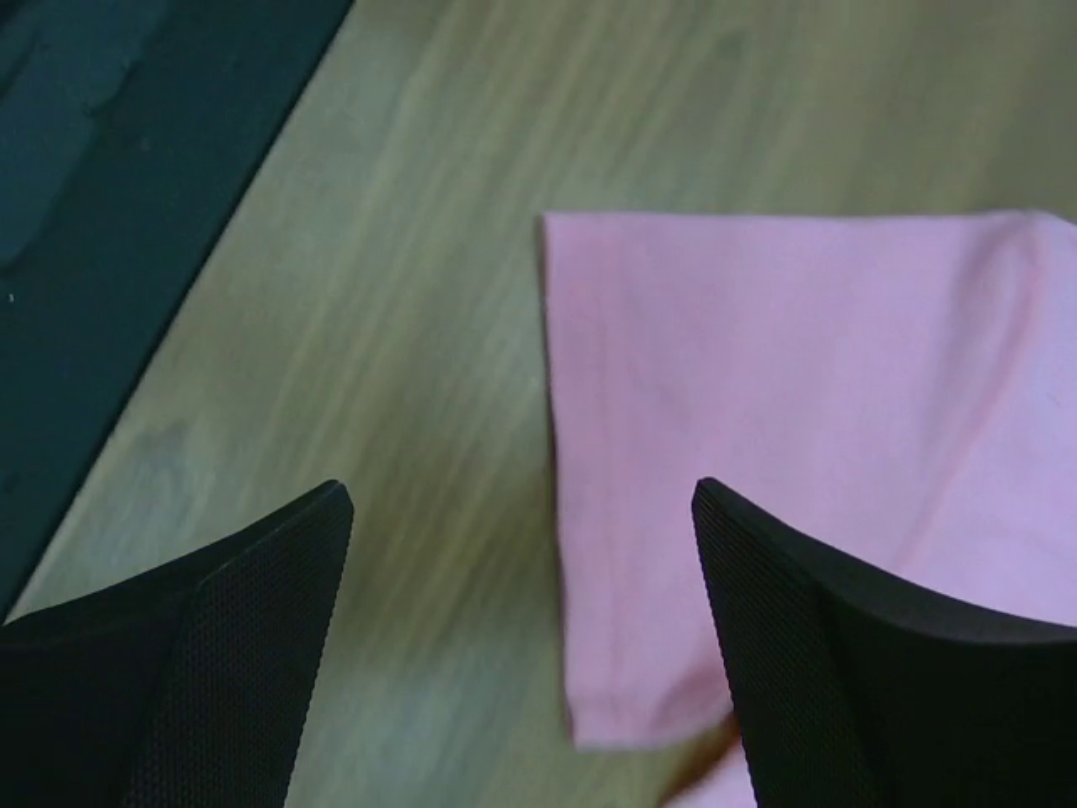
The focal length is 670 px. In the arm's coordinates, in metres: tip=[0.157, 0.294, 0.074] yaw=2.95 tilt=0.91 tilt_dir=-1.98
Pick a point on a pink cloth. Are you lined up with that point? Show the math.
Pink cloth: at (869, 374)
Spot straight below the gripper: (476, 472)
Gap right in the picture ≈ 0.141 m
Gap up in the picture ≈ 0.030 m
Picture right, in the arm's axes = (cos(yaw), sin(yaw)) = (cos(2.95), sin(2.95)) = (-0.982, 0.190)
Picture up, in the arm's axes = (-sin(yaw), cos(yaw)) = (-0.190, -0.982)
Move = gap right * picture right + gap up * picture up = 0.141 * (-0.982, 0.190) + 0.030 * (-0.190, -0.982) = (-0.144, -0.003) m
New position = tip + move = (0.157, 0.294) + (-0.144, -0.003) = (0.013, 0.291) m
Length of the move = sqrt((-0.144)^2 + (-0.003)^2) = 0.144 m
Lined up (within 0.02 m)? 0.144 >= 0.02, so no
